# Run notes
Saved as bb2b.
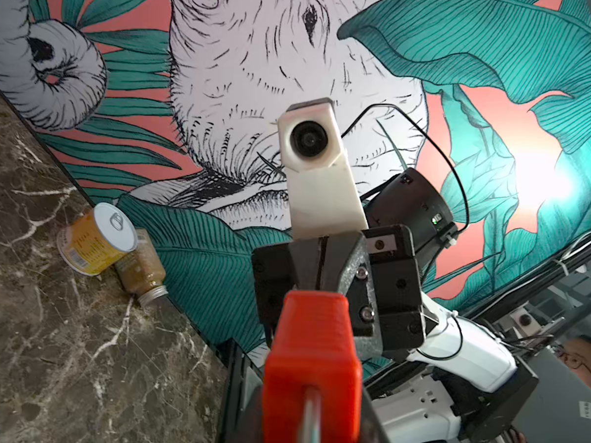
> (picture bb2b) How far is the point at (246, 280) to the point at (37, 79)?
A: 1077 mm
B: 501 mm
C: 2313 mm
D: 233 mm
B
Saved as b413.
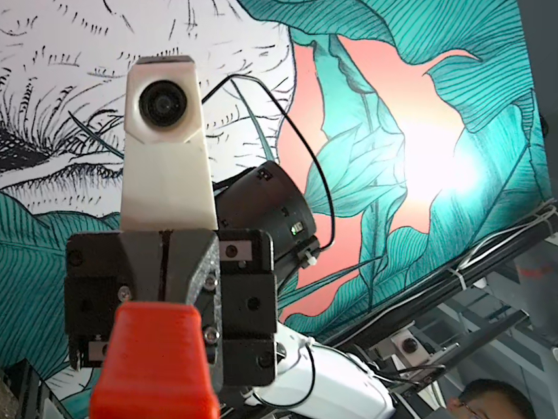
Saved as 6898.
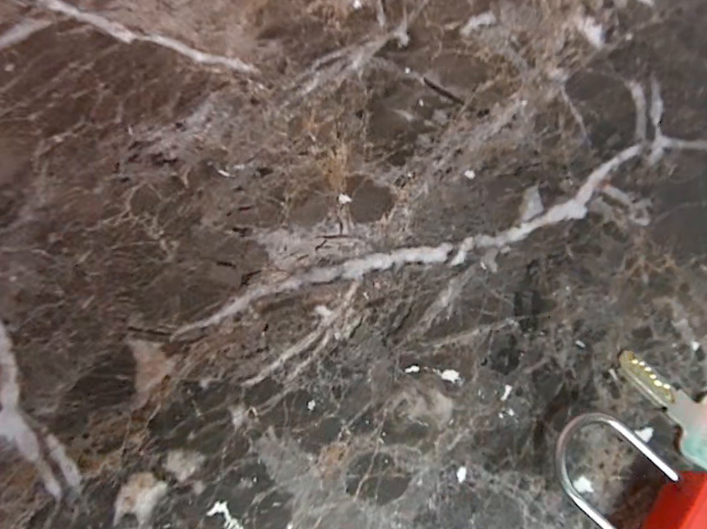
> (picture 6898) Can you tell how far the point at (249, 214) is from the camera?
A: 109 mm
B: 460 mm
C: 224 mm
C
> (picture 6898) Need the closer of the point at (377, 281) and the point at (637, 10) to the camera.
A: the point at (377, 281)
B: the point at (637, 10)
A
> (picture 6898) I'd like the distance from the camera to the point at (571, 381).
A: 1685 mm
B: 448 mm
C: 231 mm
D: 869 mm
C
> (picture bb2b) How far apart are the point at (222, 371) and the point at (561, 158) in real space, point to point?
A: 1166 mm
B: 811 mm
B
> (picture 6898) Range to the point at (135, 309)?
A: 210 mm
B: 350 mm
A
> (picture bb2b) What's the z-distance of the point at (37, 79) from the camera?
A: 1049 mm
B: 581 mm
B
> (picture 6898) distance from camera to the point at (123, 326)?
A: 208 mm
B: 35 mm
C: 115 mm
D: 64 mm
A
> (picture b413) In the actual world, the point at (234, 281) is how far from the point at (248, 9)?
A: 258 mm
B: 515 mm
B
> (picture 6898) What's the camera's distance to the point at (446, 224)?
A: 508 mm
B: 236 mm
B
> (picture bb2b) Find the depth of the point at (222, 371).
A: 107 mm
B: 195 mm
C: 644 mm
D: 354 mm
C
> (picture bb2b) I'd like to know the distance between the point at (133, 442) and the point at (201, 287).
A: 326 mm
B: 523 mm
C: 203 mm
A
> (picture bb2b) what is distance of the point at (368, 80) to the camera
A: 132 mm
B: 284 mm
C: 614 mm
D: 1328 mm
C
